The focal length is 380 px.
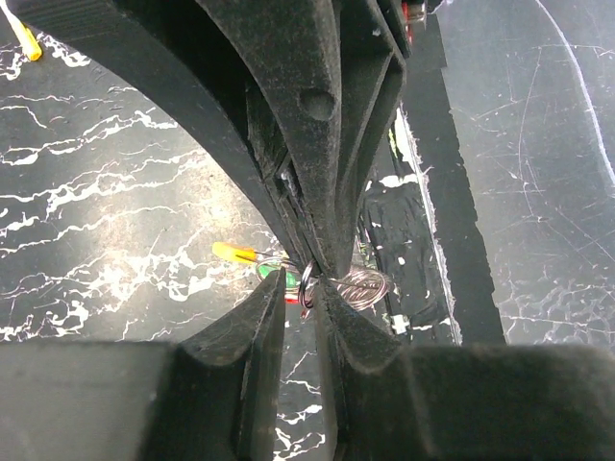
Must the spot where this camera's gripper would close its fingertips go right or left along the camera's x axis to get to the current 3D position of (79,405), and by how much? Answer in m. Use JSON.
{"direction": "left", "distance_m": 0.016}

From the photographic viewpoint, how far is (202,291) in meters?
0.412

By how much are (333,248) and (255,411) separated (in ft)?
0.225

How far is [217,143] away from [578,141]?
1.565 feet

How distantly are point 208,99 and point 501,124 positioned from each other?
0.429 metres

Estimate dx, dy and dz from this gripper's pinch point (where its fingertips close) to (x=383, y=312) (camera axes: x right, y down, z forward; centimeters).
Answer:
(9.4, 6.9, 26.9)

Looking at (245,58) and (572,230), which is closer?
(245,58)

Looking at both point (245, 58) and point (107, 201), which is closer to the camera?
point (245, 58)

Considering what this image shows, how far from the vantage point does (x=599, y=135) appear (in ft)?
1.401

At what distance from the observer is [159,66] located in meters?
0.079

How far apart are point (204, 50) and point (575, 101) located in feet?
1.620

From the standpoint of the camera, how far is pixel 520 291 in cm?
41.8

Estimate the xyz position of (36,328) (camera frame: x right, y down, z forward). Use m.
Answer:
(-0.288, 0.105, 0.408)

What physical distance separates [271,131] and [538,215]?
41.7 cm

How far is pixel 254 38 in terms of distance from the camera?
6.9cm

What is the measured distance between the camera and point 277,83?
0.260 feet

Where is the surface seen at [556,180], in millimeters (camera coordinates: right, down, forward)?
(292, -60, 424)

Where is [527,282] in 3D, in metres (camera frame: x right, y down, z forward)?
(0.254, 0.056, 0.418)

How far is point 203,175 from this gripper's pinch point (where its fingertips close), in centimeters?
29.9

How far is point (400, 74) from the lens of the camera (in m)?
0.129

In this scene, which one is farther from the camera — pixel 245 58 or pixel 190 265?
pixel 190 265

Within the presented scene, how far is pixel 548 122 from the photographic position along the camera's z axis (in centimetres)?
42.6

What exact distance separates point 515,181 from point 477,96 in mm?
106

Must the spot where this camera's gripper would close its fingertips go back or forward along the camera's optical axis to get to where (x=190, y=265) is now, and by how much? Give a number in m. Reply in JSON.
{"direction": "forward", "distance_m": 0.263}

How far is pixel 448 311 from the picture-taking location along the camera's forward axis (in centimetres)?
41.6
